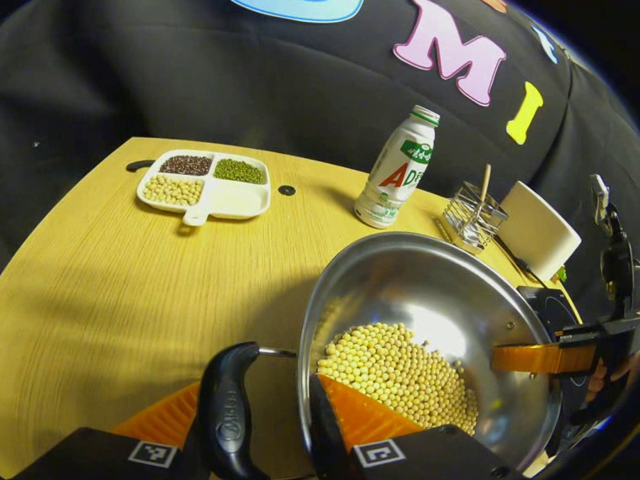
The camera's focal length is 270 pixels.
nearest to cam (the desk at pixel [104, 305]|the pot at pixel [428, 356]): The desk
the surface at [200, 115] vs the surface at [231, 244] nearer camera: The surface at [231, 244]
camera range to the surface at [101, 273]: 6.5 inches
farther target (the surface at [330, 132], the surface at [490, 213]): The surface at [330, 132]
est. distance the desk at pixel [104, 305] to the surface at [153, 116]: 17.1 inches
Euclidean the surface at [101, 273]–the pot at pixel [428, 356]: 12.2 inches
